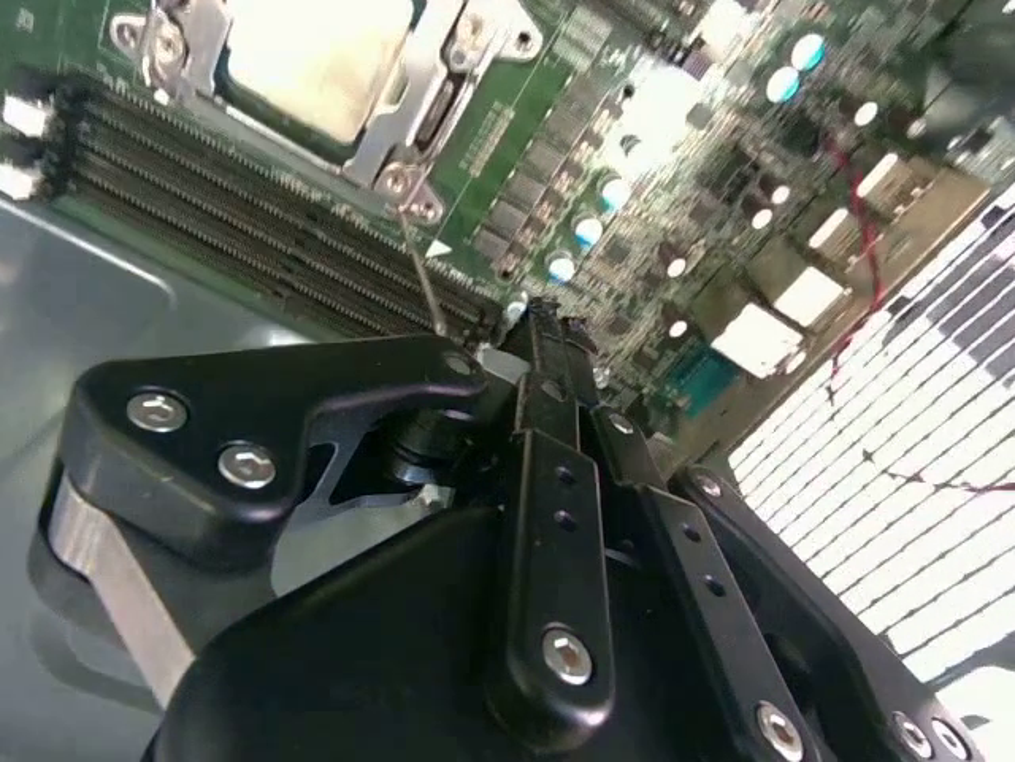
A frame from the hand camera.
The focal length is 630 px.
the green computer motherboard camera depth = 7.5 in
